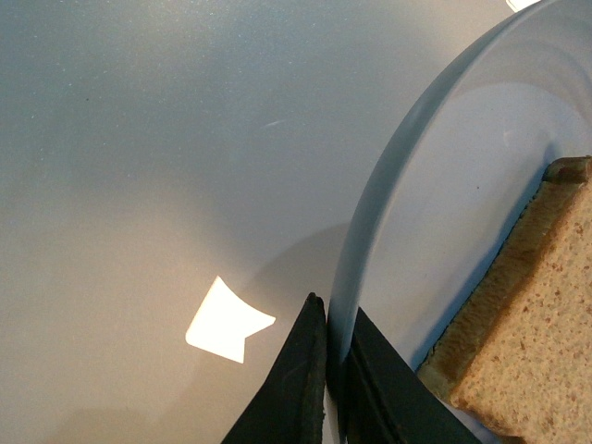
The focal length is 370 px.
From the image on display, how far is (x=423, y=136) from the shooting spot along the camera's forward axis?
8.1 centimetres

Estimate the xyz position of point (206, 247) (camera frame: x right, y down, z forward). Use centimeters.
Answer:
(-4.8, 1.1, 19.9)

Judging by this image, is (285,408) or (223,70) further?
(223,70)

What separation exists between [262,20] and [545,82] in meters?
0.14

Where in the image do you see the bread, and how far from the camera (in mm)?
[532, 324], 131 mm

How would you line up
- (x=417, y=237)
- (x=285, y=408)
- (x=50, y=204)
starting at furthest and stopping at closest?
(x=50, y=204)
(x=417, y=237)
(x=285, y=408)

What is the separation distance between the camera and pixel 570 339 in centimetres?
13.9

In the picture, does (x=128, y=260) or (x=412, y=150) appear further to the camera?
(x=128, y=260)

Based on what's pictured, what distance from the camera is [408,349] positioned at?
0.426ft

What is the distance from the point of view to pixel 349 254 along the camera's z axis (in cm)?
8.5

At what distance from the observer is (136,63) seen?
0.591 feet

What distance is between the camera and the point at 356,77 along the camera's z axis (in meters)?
0.22

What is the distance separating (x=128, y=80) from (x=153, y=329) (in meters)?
0.13

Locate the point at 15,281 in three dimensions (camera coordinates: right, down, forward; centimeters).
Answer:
(-13.0, 2.5, 16.9)

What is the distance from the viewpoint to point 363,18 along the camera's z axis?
21.4 cm

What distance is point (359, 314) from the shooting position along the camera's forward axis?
3.46 inches

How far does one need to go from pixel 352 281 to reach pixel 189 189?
0.441ft

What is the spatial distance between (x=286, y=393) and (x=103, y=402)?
164 millimetres
